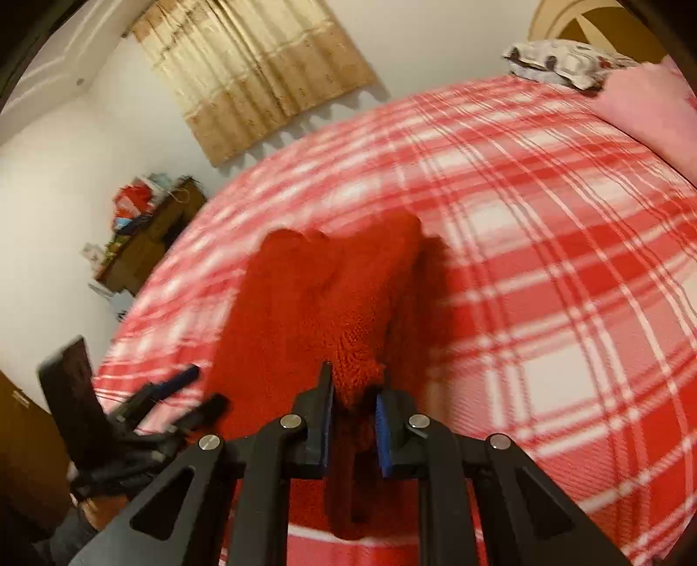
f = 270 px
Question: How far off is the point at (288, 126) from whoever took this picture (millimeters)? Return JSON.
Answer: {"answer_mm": 1767}

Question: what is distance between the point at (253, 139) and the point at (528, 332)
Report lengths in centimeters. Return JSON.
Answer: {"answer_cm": 233.3}

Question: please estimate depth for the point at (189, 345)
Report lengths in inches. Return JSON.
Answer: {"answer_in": 13.7}

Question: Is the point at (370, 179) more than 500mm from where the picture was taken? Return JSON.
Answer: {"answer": false}

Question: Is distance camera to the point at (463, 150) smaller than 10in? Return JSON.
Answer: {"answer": false}

